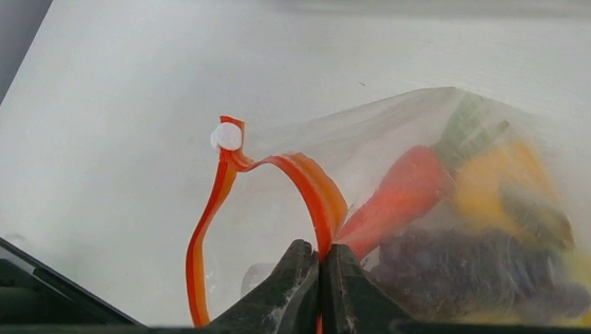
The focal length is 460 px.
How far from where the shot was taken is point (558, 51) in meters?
0.375

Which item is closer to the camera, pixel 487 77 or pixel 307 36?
pixel 487 77

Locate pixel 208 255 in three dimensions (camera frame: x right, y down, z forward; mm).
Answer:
(-85, 88, 450)

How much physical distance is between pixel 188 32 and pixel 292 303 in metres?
0.524

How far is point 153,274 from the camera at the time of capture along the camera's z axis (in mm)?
479

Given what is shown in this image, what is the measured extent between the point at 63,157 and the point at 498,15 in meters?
0.521

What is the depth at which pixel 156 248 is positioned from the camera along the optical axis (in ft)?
1.599

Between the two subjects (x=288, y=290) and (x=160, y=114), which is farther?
(x=160, y=114)

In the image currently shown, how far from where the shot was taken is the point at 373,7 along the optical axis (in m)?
0.465

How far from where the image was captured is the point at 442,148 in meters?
0.377

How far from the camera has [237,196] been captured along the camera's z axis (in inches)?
18.05

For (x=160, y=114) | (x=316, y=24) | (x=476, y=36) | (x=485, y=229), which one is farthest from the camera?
(x=160, y=114)

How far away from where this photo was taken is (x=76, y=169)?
57.3cm

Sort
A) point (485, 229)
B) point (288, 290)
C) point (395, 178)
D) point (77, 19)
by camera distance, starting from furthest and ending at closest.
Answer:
point (77, 19), point (395, 178), point (485, 229), point (288, 290)

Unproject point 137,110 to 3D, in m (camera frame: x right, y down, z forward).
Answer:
(-0.186, -0.067, 0.559)

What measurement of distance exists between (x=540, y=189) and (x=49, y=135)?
579 millimetres

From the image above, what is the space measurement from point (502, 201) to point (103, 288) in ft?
1.364

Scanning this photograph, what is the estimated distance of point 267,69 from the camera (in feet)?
1.631

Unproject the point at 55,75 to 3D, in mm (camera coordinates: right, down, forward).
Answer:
(-323, -123, 645)

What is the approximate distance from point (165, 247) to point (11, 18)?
446mm

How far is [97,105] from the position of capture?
59.0 centimetres

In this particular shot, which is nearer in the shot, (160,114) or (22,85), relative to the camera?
(160,114)

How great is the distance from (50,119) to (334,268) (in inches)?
24.05
